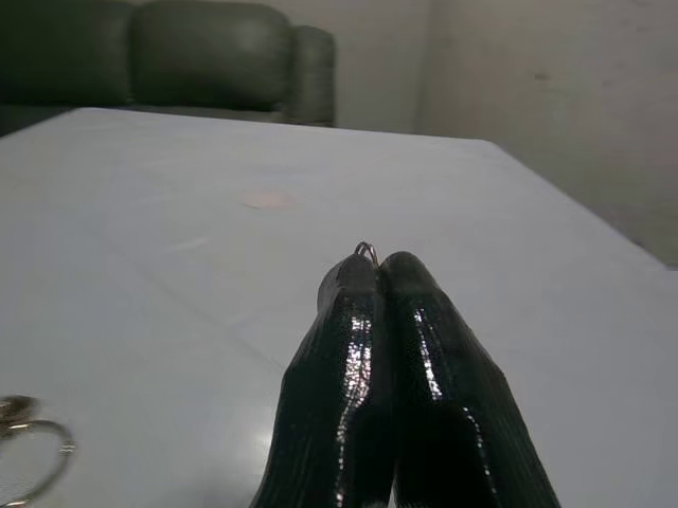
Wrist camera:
What depth does the camera see the surface at x=162, y=313 at in cm? 28.3 cm.
What is the Euclidean distance between the surface at x=66, y=467 and the surface at x=135, y=315 in cm? 10.8 cm.
Looking at this photo, what's the depth of the surface at x=66, y=467 in cm? 18.6 cm.
I'd like to know which is nearer the camera: the surface at x=554, y=238 or the surface at x=22, y=330. The surface at x=22, y=330.
Not the pixel distance, the real one: how far is the surface at x=22, y=330 from the surface at x=162, y=313 in cm? 7.9 cm.
Which of the two, the surface at x=135, y=315 or the surface at x=305, y=235, is further from the camera? The surface at x=305, y=235.
Give the depth of the surface at x=216, y=274 relative to the camera. (Unit: cm) 33.0 cm.
